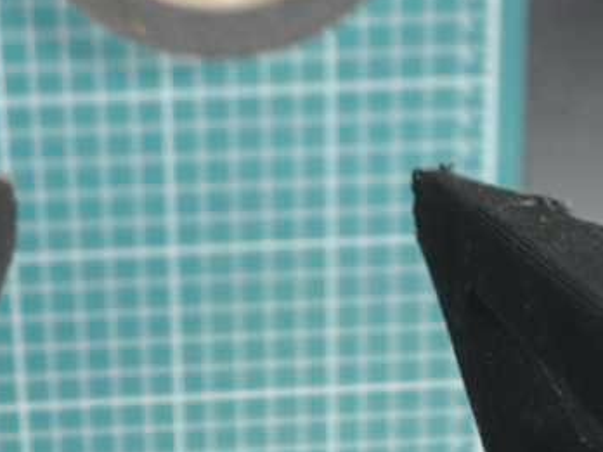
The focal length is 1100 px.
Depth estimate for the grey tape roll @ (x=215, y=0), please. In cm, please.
30.1 centimetres

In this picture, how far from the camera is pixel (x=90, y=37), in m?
0.325 metres

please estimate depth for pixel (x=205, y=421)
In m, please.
0.365 metres

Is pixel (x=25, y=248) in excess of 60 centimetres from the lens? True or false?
false

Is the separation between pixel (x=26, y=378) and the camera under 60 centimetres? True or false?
true

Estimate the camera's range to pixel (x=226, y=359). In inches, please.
14.2 inches

